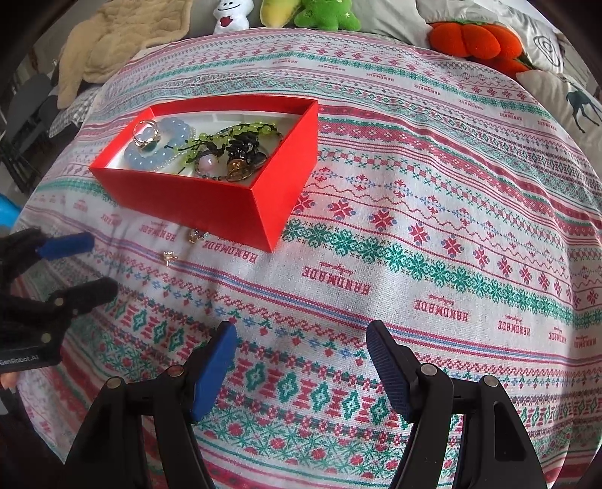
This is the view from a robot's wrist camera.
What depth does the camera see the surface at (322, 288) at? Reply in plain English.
Depth: 135 millimeters.
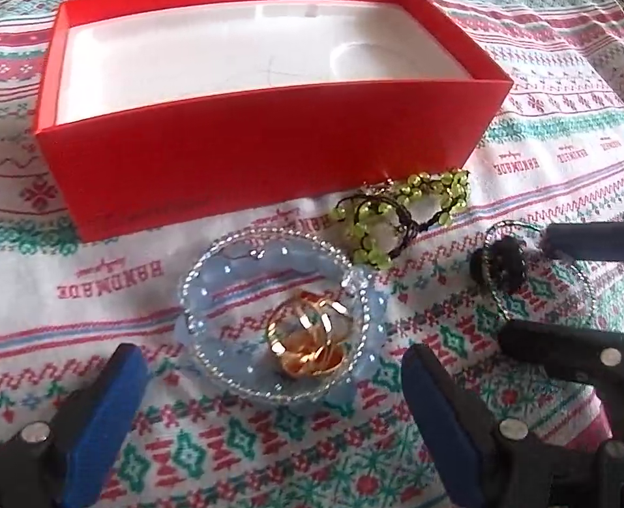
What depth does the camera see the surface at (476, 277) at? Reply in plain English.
Depth: 162 millimeters.
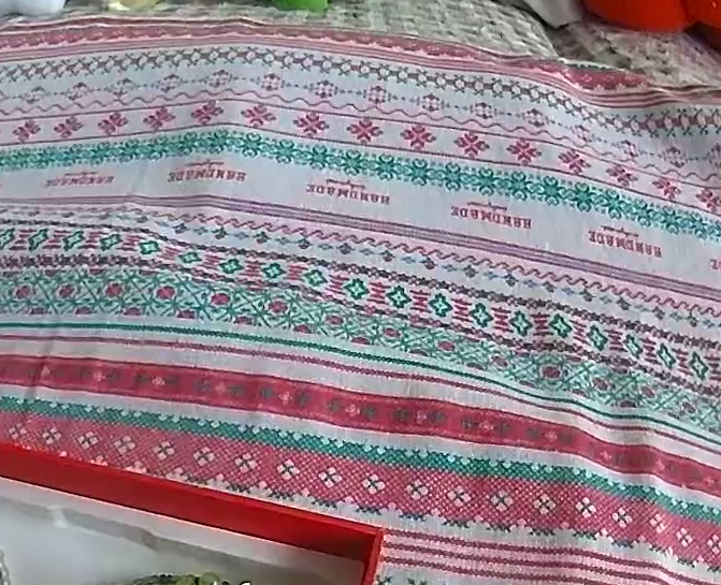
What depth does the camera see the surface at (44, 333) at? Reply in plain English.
Depth: 247 millimeters.
